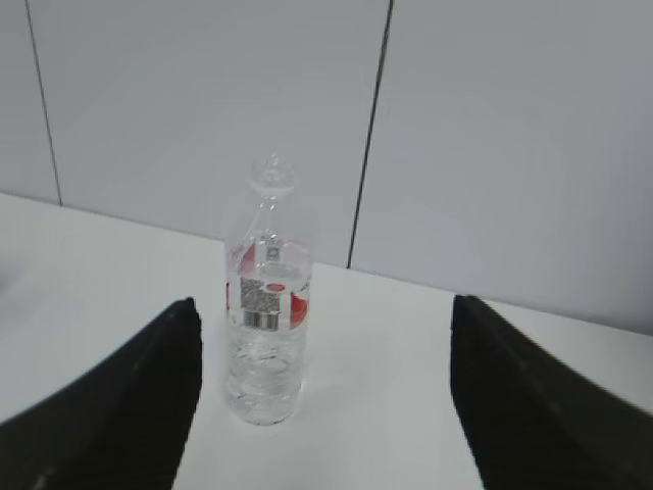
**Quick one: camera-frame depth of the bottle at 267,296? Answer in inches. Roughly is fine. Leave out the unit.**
13

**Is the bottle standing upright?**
Yes, it's upright.

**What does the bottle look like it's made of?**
It looks like it's made of clear plastic.

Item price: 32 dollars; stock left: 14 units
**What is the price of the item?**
The item costs 32 dollars.

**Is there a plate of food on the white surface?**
No, there isn't.

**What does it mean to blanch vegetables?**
Boil briefly, then cool in ice water.

